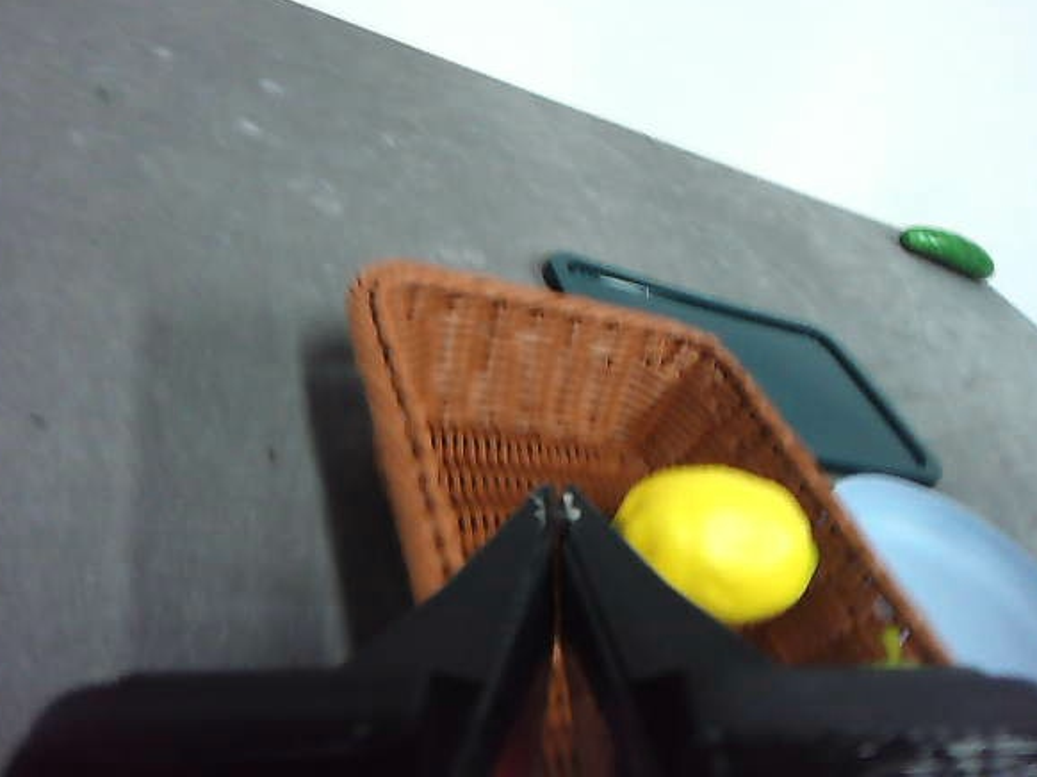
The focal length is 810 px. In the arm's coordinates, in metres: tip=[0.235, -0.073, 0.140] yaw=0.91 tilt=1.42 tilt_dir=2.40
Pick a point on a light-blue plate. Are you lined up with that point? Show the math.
Light-blue plate: pixel (1009, 621)
Going straight down, the gripper lands: below the picture
Gap right in the picture ≈ 0.341 m
Gap up in the picture ≈ 0.210 m
Picture right, in the arm's axes = (cos(yaw), sin(yaw)) = (cos(0.91), sin(0.91)) = (0.614, 0.790)
Picture up, in the arm's axes = (-sin(yaw), cos(yaw)) = (-0.790, 0.614)
Move = gap right × picture right + gap up × picture up = 0.341 × (0.614, 0.790) + 0.210 × (-0.790, 0.614) = (0.043, 0.398) m
Goal = tip + move = (0.235, -0.073) + (0.043, 0.398) = (0.278, 0.325) m
Distance to move = √(0.043² + 0.398²) = 0.400 m
Lined up (within 0.02 m)? 0.400 ≥ 0.02, so no
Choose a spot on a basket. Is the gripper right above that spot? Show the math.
Basket: pixel (505, 389)
Going straight down, the gripper lands: below the picture
Gap right in the picture ≈ 0.025 m
Gap up in the picture ≈ 0.191 m
Picture right, in the arm's axes = (cos(yaw), sin(yaw)) = (cos(0.91), sin(0.91)) = (0.614, 0.790)
Picture up, in the arm's axes = (-sin(yaw), cos(yaw)) = (-0.790, 0.614)
Move = gap right × picture right + gap up × picture up = 0.025 × (0.614, 0.790) + 0.191 × (-0.790, 0.614) = (-0.136, 0.137) m
Goal = tip + move = (0.235, -0.073) + (-0.136, 0.137) = (0.099, 0.064) m
Distance to move = √((-0.136)² + 0.137²) = 0.193 m
Lined up (within 0.02 m)? 0.193 ≥ 0.02, so no
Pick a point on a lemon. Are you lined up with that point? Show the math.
Lemon: pixel (724, 531)
Going straight down, the gripper lands: below the picture
Gap right in the picture ≈ 0.098 m
Gap up in the picture ≈ 0.108 m
Picture right, in the arm's axes = (cos(yaw), sin(yaw)) = (cos(0.91), sin(0.91)) = (0.614, 0.790)
Picture up, in the arm's axes = (-sin(yaw), cos(yaw)) = (-0.790, 0.614)
Move = gap right × picture right + gap up × picture up = 0.098 × (0.614, 0.790) + 0.108 × (-0.790, 0.614) = (-0.025, 0.144) m
Goal = tip + move = (0.235, -0.073) + (-0.025, 0.144) = (0.210, 0.071) m
Distance to move = √((-0.025)² + 0.144²) = 0.146 m
Lined up (within 0.02 m)? 0.146 ≥ 0.02, so no
